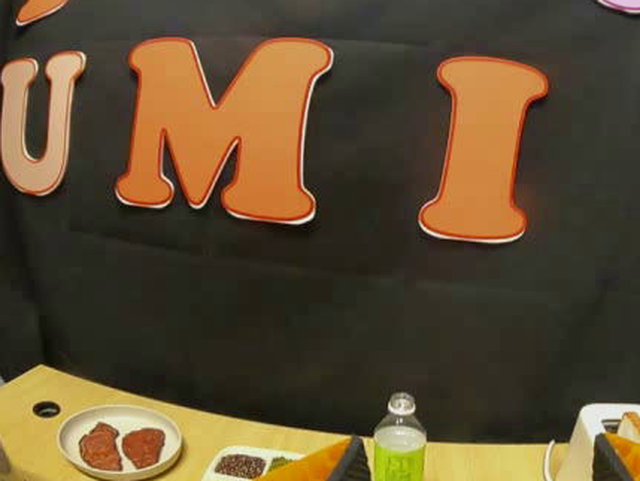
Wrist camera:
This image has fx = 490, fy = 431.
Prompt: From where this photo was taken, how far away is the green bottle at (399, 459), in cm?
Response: 50.6 centimeters

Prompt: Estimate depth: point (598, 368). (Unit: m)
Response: 0.694 meters

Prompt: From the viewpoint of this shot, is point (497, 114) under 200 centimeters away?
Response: yes

